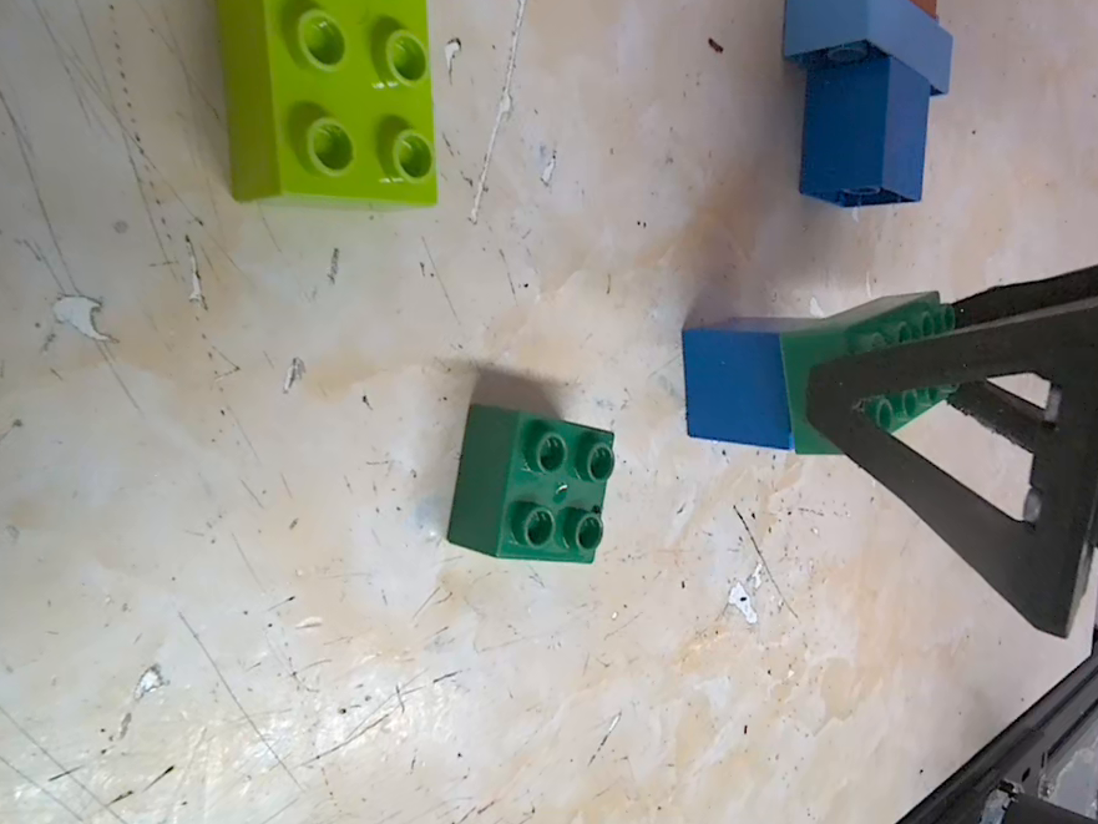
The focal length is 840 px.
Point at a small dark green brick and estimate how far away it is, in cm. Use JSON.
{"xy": [535, 463], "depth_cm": 18.7}
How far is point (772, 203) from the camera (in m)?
0.282
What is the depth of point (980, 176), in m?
0.412
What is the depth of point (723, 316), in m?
0.268
